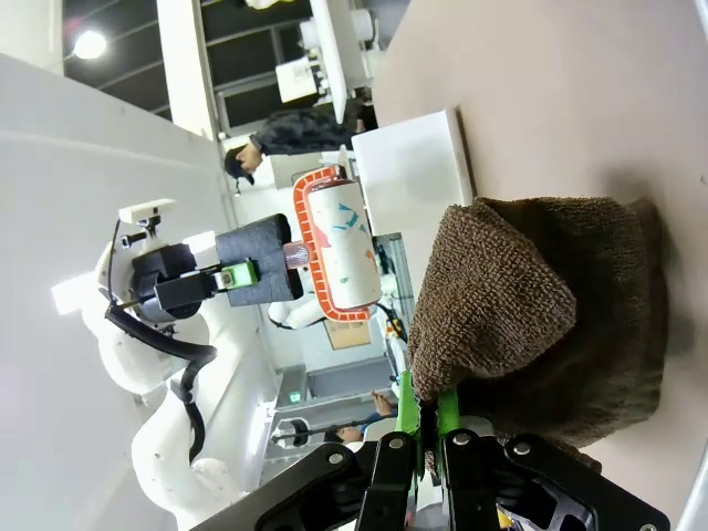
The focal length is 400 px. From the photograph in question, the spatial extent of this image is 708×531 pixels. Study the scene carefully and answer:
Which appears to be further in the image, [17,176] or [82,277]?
[82,277]

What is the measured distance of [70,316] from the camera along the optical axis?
193.4 centimetres

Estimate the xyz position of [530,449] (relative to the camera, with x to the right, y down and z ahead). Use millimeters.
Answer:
(45, 43, 87)

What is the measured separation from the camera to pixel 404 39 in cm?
42.7

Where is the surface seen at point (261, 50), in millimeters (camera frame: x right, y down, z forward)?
(-1197, -3144, 4901)

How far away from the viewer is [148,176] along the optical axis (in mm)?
3299

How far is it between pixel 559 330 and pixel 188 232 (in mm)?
4248

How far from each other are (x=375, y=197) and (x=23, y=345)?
6.604ft

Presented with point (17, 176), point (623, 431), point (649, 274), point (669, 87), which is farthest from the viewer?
point (17, 176)

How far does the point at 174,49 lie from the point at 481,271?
5.957 metres

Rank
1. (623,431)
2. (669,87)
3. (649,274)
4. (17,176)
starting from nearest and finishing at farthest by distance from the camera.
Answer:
(669,87), (649,274), (623,431), (17,176)

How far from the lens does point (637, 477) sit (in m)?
0.160

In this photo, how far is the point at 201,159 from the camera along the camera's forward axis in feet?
15.822

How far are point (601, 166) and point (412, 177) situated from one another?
221 mm

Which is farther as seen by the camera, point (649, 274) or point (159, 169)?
point (159, 169)

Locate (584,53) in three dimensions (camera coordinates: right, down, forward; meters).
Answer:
(0.111, -0.105, 0.145)

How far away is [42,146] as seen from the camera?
186.3cm

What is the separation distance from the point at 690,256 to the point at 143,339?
44.6 cm

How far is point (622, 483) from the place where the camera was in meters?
0.176

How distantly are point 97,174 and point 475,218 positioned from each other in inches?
121.59

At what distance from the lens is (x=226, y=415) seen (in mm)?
3727

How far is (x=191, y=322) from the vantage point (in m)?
0.487

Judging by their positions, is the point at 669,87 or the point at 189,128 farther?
the point at 189,128
